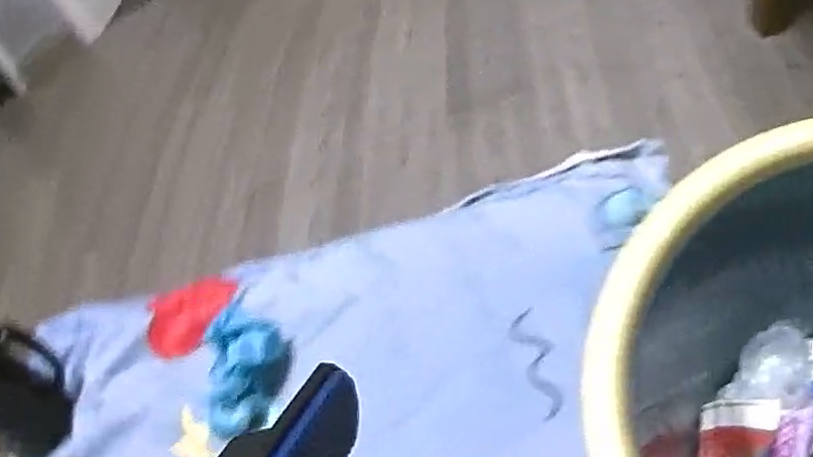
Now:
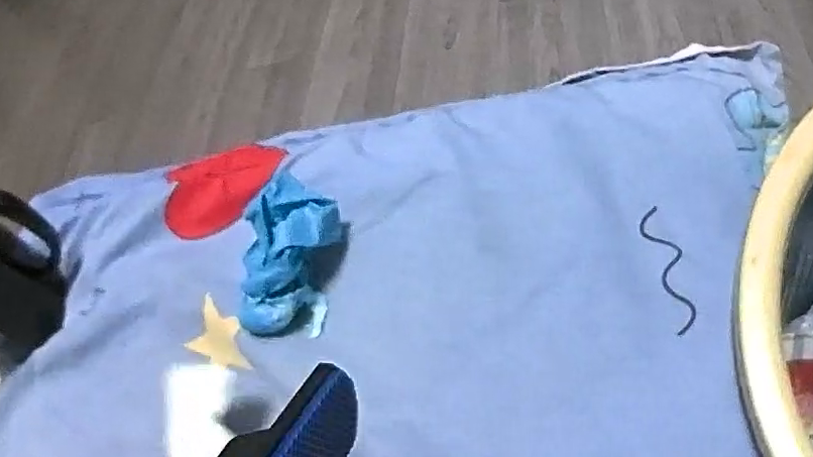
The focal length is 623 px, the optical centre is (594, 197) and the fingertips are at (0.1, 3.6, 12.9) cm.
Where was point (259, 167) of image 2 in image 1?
[220, 296]
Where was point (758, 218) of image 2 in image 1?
[601, 312]
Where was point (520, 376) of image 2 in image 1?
out of view
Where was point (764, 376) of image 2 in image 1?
[609, 455]
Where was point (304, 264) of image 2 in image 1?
[254, 376]
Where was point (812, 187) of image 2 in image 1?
[668, 274]
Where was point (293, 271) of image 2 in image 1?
[245, 382]
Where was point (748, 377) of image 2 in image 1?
out of view
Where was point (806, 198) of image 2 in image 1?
[661, 285]
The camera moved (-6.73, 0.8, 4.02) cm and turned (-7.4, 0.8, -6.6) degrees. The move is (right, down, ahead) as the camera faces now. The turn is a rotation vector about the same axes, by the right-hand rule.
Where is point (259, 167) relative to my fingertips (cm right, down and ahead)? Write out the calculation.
In image 1: (220, 296)
Lens distortion: too large to triangulate
Depth by eye ≈ 30.9 cm
Right of the camera ≈ -18.5 cm
Down from the camera ≈ -1.6 cm
Offset = (right, down, depth) − fingertips = (-18.5, -1.6, 30.9) − (0.1, 3.6, 12.9) = (-18.6, -5.2, 18.0) cm
Between the fingers? no
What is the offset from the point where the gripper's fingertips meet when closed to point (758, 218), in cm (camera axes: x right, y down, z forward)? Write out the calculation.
In image 1: (601, 312)
Lens distortion: small
Corrected for the turn = (601, 312) rotated by (7.4, -0.8, 6.6) degrees = (584, 230)
Parallax in x = 584 − 758 = -174 px
Pixels from centre = 584 − 594 = -10 px
Depth = (focal length × move right − pixels from centre × move ahead) ÷ parallax = (623 × (-6.73) − (-10) × 4.02) ÷ (-174) = (-4192.79 − (-40.2)) ÷ (-174) = -4152.59 ÷ (-174) = 23.9 cm
Right of the camera = (x − centre x) × depth ÷ focal length = (758 − 594) × 23.9 ÷ 623 = 6.3 cm
Down from the camera = (y − centre y) × depth ÷ focal length = (218 − 197) × 23.9 ÷ 623 = 0.8 cm
Offset = (right, down, depth) − fingertips = (6.3, 0.8, 23.9) − (0.1, 3.6, 12.9) = (6.2, -2.8, 11.0) cm
Between the fingers? no
